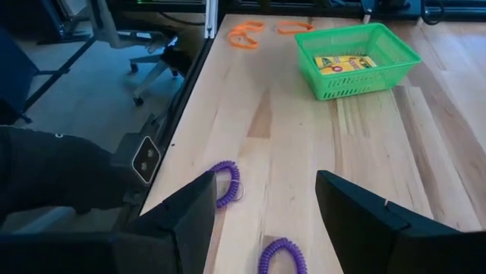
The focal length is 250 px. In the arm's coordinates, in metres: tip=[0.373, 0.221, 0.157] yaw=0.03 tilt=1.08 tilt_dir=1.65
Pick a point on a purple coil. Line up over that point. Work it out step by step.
Purple coil: at (281, 243)
Spot straight below the gripper: (275, 269)
Gap right in the image ~ 0.007 m
Gap up in the image ~ 0.021 m
Image right, in the arm's axes = (cos(yaw), sin(yaw)) = (cos(0.03), sin(0.03)) = (1.000, 0.030)
Image up, in the arm's axes = (-sin(yaw), cos(yaw)) = (-0.030, 1.000)
Move = gap right * image right + gap up * image up = 0.007 * (1.000, 0.030) + 0.021 * (-0.030, 1.000) = (0.006, 0.021) m
New position = tip + move = (0.373, 0.221) + (0.006, 0.021) = (0.379, 0.242) m
Distance to move = sqrt(0.006**2 + 0.021**2) = 0.022 m
Already lined up (within 0.02 m)? 0.022 >= 0.02, so no
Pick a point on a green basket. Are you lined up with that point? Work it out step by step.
Green basket: at (370, 40)
Spot straight below the gripper: (275, 269)
Gap right in the image ~ 0.186 m
Gap up in the image ~ 0.340 m
Image right, in the arm's axes = (cos(yaw), sin(yaw)) = (cos(0.03), sin(0.03)) = (1.000, 0.030)
Image up, in the arm's axes = (-sin(yaw), cos(yaw)) = (-0.030, 1.000)
Move = gap right * image right + gap up * image up = 0.186 * (1.000, 0.030) + 0.340 * (-0.030, 1.000) = (0.176, 0.346) m
New position = tip + move = (0.373, 0.221) + (0.176, 0.346) = (0.549, 0.567) m
Distance to move = sqrt(0.176**2 + 0.346**2) = 0.388 m
Lined up (within 0.02 m)? 0.388 >= 0.02, so no
